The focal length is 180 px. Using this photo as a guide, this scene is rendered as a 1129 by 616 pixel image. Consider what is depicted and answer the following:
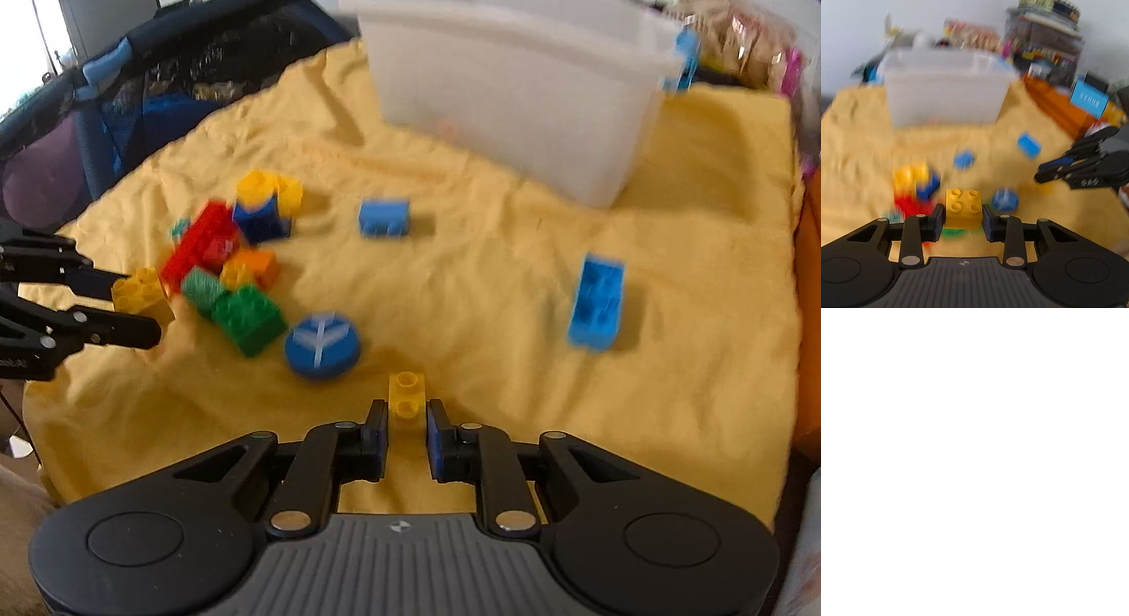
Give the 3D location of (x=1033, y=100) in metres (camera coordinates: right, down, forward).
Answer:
(0.194, -0.180, 0.548)

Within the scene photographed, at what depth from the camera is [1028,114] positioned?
45.6 centimetres

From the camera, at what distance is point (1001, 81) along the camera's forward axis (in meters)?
0.31

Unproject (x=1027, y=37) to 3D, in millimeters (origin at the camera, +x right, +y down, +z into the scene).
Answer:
(206, -446, 548)

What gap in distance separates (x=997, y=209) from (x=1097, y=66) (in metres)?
0.71

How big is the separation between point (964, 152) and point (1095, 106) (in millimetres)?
346

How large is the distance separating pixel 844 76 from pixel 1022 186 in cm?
86.0

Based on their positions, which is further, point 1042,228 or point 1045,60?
point 1045,60

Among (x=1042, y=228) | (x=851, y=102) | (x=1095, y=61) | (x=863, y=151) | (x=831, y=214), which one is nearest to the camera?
(x=1042, y=228)

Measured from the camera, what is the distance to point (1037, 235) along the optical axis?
86 millimetres

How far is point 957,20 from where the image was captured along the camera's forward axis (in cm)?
60.6

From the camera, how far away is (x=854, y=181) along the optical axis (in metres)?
0.21

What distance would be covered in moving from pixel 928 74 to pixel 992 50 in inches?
17.70

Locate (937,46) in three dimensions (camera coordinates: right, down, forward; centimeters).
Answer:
(-13.8, -42.4, 58.6)

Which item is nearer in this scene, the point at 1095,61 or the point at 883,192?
the point at 883,192

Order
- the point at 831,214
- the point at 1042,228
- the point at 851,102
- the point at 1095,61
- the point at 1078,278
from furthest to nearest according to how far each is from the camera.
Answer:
1. the point at 1095,61
2. the point at 851,102
3. the point at 831,214
4. the point at 1042,228
5. the point at 1078,278

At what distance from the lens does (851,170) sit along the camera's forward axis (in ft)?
0.75

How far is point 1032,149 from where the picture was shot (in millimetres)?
319

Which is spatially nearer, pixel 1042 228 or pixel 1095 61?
pixel 1042 228

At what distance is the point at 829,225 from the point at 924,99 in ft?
0.85

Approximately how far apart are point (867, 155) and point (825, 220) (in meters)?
0.13

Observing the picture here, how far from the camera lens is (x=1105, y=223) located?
0.740 feet

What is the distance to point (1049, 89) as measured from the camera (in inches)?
18.59
